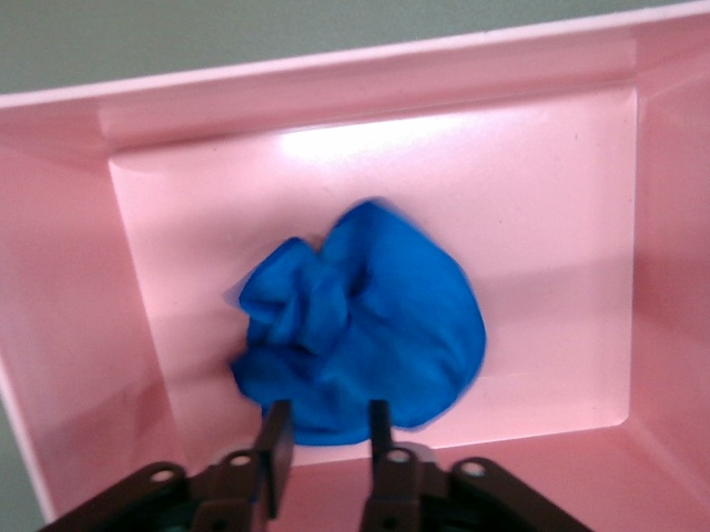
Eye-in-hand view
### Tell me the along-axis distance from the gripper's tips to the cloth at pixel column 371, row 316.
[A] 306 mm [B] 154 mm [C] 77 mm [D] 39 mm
C

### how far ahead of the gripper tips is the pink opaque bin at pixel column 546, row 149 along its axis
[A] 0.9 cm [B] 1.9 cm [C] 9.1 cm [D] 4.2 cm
C

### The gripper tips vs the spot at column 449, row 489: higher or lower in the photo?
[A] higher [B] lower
A

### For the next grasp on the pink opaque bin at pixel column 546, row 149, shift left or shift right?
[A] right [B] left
A

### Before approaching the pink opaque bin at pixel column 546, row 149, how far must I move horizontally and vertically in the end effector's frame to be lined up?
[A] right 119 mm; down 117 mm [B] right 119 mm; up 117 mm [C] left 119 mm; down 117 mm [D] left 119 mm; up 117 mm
B

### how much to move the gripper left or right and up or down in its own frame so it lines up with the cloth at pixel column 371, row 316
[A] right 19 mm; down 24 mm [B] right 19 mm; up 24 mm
B

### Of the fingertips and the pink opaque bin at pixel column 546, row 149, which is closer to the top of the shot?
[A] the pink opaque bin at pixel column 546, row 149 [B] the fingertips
A

